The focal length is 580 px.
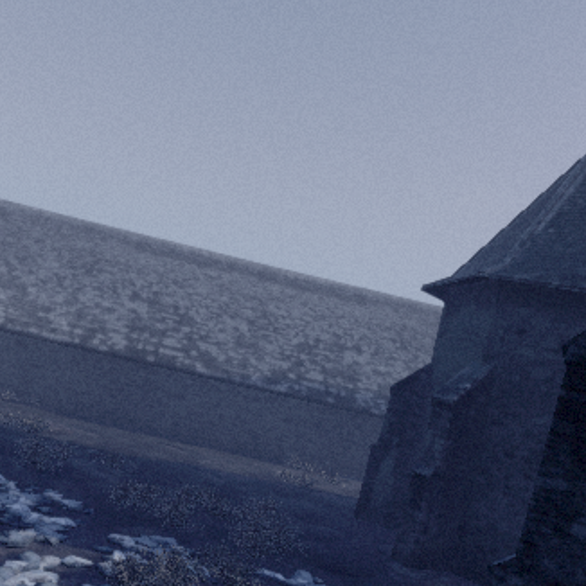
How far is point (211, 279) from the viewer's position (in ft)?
96.8

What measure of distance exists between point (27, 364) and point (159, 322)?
5.93 m

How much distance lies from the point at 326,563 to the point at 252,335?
15.3 meters

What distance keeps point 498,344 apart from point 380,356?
44.6 feet

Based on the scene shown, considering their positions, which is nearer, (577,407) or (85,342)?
(577,407)

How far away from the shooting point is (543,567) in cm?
679

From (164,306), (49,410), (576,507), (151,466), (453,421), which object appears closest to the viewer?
(576,507)

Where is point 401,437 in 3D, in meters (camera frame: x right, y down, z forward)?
(3.13, 4.37, 17.37)

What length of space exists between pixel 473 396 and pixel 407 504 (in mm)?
3092

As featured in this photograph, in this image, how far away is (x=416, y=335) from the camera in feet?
101

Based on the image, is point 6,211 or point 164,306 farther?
point 6,211

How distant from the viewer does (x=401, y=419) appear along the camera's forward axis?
1746cm

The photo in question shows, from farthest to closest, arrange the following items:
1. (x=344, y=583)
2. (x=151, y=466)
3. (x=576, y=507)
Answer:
(x=151, y=466)
(x=344, y=583)
(x=576, y=507)

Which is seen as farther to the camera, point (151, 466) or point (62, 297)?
point (62, 297)

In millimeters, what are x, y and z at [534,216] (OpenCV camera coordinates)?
(6374, -1963, 16706)

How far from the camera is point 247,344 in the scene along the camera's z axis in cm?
2628

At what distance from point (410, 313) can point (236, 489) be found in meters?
17.9

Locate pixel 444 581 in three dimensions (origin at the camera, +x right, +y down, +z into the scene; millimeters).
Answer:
(3412, 6672, 13318)

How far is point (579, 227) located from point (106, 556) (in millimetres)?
13445

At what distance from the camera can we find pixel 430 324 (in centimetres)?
3192

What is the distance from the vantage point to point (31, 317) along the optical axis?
23357 mm

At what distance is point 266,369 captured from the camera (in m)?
25.3

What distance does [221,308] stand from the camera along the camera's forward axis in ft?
91.4
